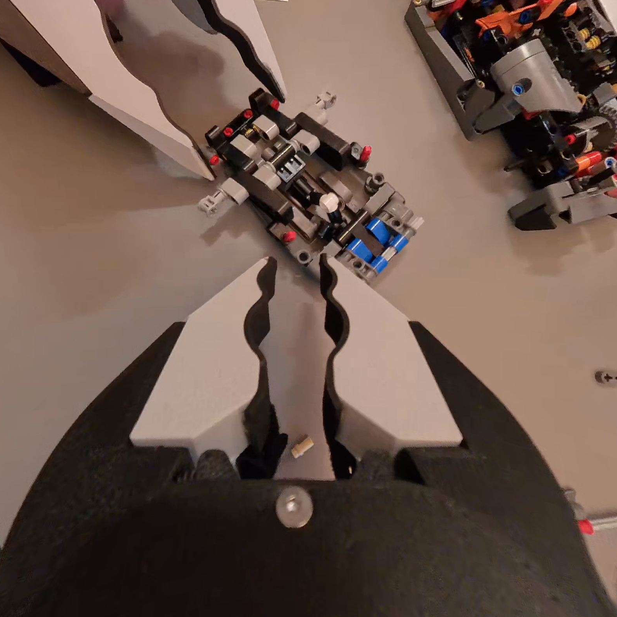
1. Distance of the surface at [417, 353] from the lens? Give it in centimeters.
About 8.5 cm
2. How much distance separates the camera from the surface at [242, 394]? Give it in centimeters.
About 7.2 cm
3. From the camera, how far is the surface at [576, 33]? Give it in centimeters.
About 18.4 cm
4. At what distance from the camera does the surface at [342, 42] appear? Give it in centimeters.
About 20.3 cm
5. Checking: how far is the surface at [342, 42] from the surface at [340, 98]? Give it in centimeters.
About 4.2 cm
